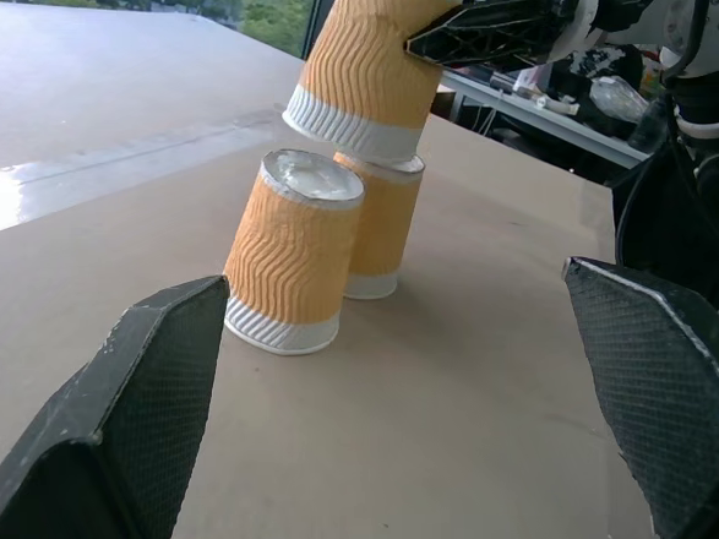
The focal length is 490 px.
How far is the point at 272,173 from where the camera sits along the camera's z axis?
22.1 centimetres

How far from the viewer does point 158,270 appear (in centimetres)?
26.6

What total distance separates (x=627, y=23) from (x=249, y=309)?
0.865 ft

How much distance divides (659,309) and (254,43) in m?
0.895

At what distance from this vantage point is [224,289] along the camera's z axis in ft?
0.329

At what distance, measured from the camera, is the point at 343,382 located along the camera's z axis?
0.785ft

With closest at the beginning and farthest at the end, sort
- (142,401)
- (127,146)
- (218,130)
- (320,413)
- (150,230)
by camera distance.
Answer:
(142,401), (320,413), (150,230), (127,146), (218,130)

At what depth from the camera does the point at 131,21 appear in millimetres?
717

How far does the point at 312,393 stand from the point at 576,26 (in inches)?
9.16

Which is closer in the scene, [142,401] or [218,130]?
[142,401]

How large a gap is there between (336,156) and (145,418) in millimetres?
230

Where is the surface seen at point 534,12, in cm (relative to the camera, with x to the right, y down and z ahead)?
(8.9, -13.1, 24.1)

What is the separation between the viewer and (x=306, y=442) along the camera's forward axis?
20.4 cm

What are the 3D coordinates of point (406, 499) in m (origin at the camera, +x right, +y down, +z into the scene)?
(0.019, 0.093, 0.195)

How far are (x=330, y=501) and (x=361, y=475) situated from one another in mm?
19

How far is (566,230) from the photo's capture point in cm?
52.0

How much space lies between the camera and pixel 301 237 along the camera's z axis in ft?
0.730

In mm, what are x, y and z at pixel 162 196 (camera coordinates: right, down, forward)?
(-138, -51, 332)

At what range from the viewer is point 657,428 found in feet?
0.239

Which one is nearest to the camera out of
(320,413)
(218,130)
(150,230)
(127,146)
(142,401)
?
(142,401)

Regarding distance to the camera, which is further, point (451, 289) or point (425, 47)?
point (451, 289)

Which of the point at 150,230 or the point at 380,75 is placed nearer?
the point at 380,75
